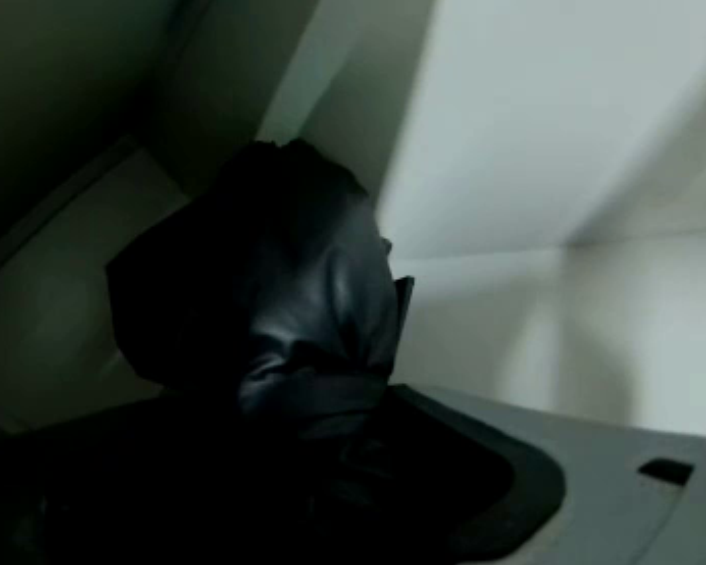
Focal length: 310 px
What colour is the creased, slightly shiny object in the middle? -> It is black.
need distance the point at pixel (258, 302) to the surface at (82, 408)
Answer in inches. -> 10.2
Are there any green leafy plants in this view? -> No, no plants are visible.
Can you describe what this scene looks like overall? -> A bulky, dark, slightly shiny object with creases fills the middle of a dim view. Behind it are pale, plain surfaces meeting at corners, bright on the right and shadowy on the left. A grey surface with a small dark opening is at the lower right.
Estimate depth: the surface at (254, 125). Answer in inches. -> 6.6
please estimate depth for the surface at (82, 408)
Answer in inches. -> 8.1
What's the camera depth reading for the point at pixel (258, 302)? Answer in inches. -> 3.7
